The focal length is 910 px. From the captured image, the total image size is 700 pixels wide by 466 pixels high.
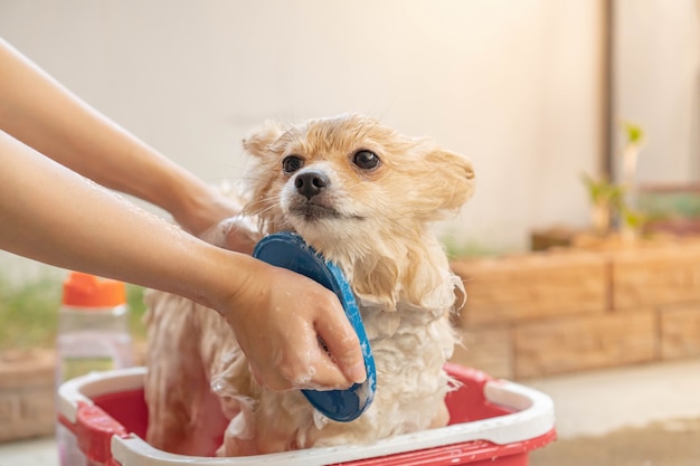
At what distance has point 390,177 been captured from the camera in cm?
76

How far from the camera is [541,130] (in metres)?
2.36

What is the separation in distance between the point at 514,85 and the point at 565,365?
29.7 inches

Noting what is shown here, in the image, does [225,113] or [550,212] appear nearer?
[225,113]

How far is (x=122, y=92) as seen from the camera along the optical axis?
1.87m

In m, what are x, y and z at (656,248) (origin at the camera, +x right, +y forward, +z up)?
(0.69, 2.05, -0.04)

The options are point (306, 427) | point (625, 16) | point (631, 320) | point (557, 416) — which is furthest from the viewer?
point (625, 16)

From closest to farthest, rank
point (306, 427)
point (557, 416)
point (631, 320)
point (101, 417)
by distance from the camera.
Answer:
1. point (306, 427)
2. point (101, 417)
3. point (557, 416)
4. point (631, 320)

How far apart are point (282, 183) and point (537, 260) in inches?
47.5

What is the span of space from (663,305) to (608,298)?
15 centimetres

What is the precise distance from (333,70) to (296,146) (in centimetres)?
131

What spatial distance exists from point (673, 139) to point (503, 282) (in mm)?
893

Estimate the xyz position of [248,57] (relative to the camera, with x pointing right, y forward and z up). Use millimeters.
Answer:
(-220, 1980, 382)

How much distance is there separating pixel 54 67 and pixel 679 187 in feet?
5.26

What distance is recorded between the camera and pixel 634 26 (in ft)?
7.78

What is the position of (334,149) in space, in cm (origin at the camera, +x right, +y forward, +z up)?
(-1, 77, 7)

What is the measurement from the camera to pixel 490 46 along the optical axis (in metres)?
2.25

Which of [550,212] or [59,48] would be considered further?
[550,212]

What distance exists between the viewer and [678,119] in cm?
243

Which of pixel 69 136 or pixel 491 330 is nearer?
pixel 69 136

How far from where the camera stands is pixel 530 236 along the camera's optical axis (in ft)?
7.79

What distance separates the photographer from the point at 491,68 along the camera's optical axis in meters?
2.26

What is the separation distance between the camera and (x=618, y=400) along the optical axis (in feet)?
5.65
